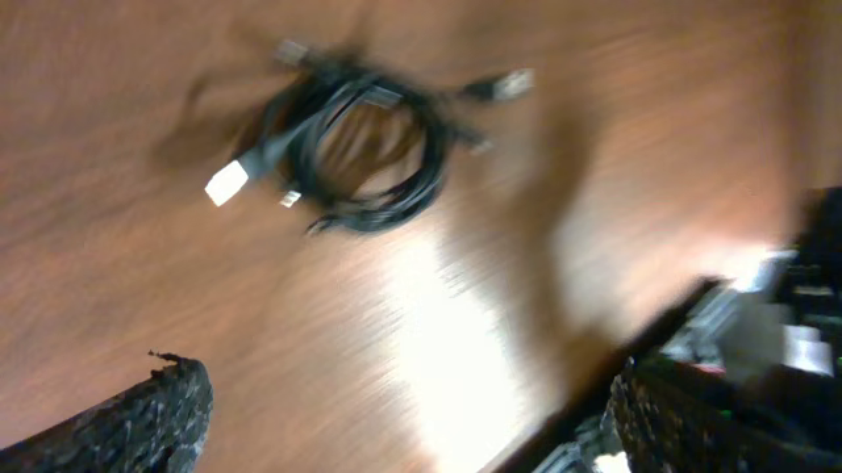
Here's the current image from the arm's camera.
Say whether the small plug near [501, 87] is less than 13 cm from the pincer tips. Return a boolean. false
